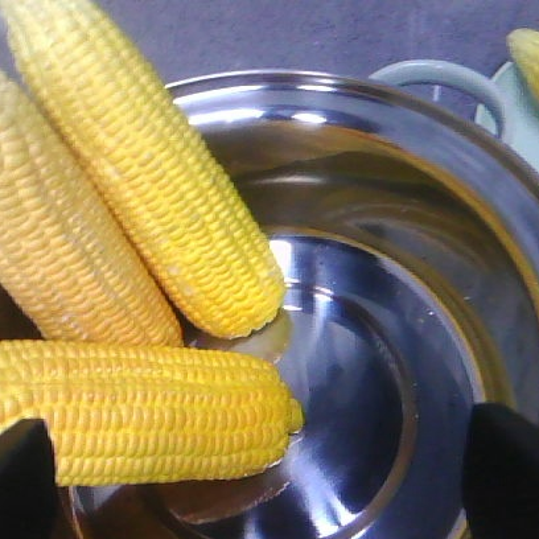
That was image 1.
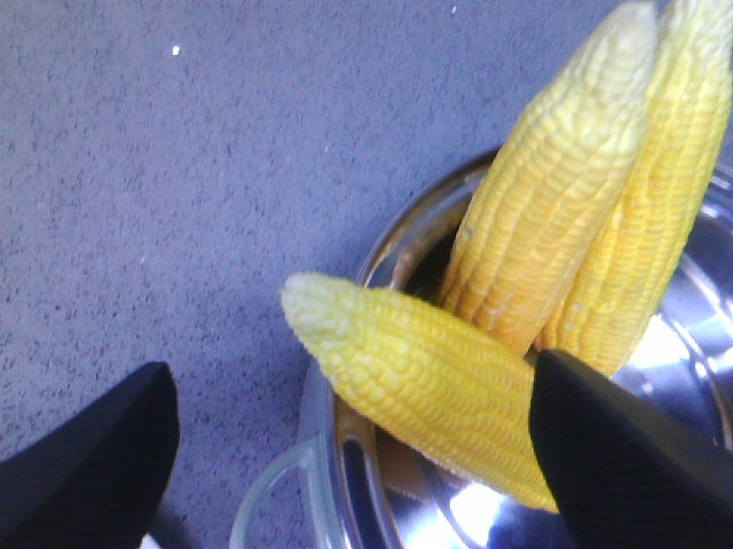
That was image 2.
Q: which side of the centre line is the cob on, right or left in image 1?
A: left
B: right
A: A
